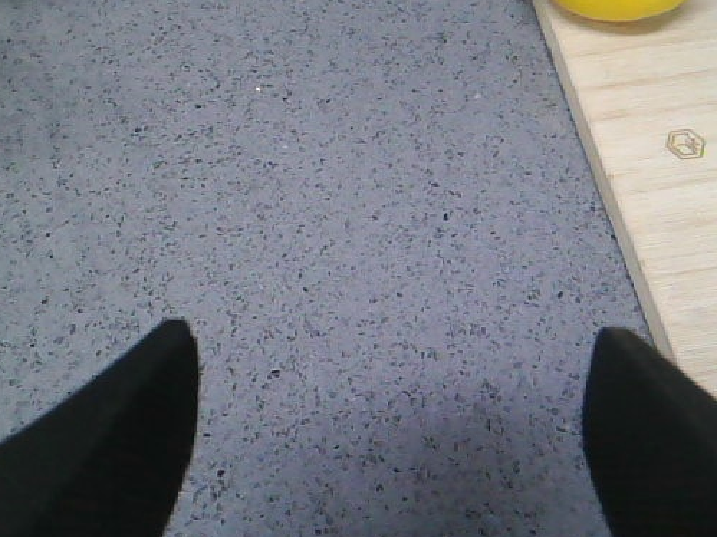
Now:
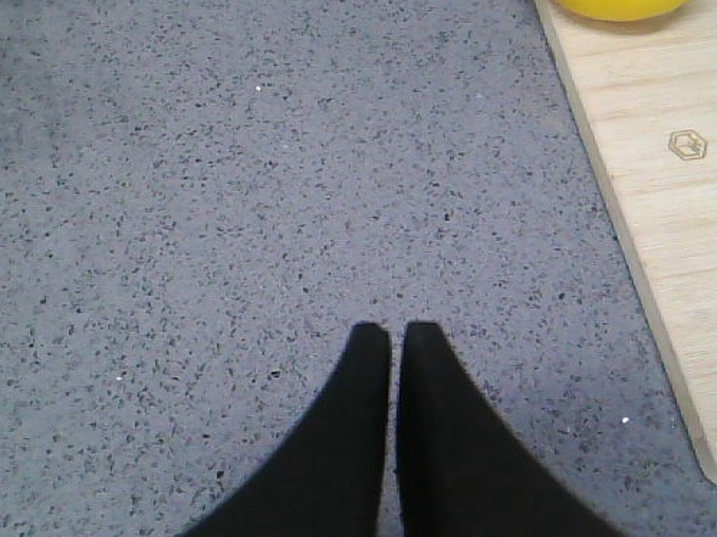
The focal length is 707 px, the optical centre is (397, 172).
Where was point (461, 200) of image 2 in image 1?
[461, 199]
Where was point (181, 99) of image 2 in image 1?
[181, 100]
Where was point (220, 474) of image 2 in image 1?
[221, 473]
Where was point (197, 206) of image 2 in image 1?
[197, 206]
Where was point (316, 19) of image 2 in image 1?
[316, 20]
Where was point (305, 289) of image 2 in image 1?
[305, 288]
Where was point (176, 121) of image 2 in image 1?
[175, 122]
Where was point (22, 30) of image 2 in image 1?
[22, 32]
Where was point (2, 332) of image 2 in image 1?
[3, 332]
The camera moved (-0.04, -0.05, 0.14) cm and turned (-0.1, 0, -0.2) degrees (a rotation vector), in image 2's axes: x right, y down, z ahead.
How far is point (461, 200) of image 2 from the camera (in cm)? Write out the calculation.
Same point in image 1: (461, 199)
Lens distortion: small
Corrected for the turn = (461, 199) rotated by (0.1, 0, 0.2) degrees = (461, 198)
Disparity in y = 198 − 200 = -2 px, too small to triangulate
Estimated depth ≈ 33.4 cm
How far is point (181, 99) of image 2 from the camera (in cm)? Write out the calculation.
Same point in image 1: (181, 100)
Lens distortion: small
Corrected for the turn = (181, 100) rotated by (0.1, 0, 0.2) degrees = (181, 98)
Disparity in y = 98 − 99 = -1 px, too small to triangulate
Estimated depth ≈ 36.8 cm
